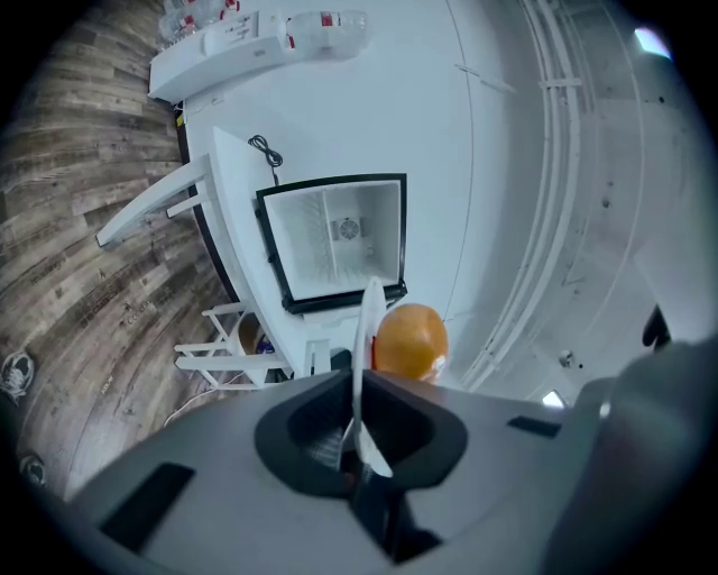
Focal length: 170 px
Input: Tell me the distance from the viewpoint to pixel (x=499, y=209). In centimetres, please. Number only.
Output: 122.8
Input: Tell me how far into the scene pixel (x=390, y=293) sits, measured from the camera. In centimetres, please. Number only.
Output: 64.0
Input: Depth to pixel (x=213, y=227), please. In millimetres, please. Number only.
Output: 936
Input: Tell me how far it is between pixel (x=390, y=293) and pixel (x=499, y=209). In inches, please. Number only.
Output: 60.5
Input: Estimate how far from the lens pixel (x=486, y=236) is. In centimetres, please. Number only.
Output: 135.7
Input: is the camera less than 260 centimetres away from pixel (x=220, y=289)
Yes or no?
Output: Yes
